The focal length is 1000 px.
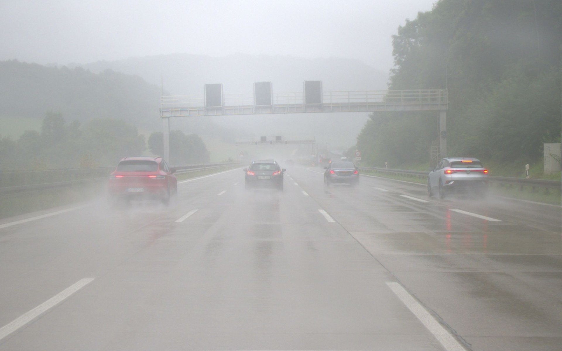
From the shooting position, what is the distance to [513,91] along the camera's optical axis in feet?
186

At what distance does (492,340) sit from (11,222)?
2094 cm

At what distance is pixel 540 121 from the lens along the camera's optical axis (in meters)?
55.0

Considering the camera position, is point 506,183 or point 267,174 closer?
point 506,183

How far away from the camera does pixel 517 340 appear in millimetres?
8637

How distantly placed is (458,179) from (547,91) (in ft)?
66.1

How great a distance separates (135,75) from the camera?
27980 mm

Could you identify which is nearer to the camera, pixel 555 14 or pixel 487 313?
pixel 487 313

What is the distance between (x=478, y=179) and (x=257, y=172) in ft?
37.5

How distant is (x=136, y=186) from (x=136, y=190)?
0.11m

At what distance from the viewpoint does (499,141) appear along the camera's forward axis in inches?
2421

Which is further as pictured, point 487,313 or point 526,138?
point 526,138

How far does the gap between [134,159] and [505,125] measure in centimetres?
3423

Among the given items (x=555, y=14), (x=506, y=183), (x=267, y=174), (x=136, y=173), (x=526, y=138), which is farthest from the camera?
(x=526, y=138)

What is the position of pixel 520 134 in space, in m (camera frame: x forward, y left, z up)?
(56.19, -13.53, 2.07)

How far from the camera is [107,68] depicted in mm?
27763

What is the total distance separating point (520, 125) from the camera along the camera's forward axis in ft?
186

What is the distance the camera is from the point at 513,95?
185 feet

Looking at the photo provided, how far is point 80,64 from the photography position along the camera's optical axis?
90.8ft

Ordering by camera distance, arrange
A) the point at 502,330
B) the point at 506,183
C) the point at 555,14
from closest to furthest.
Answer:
the point at 502,330
the point at 555,14
the point at 506,183

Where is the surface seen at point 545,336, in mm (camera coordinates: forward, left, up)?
(8812, -2339, -1436)

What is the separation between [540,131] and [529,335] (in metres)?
48.0

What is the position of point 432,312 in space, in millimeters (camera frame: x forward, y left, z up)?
(10030, -1538, -1401)
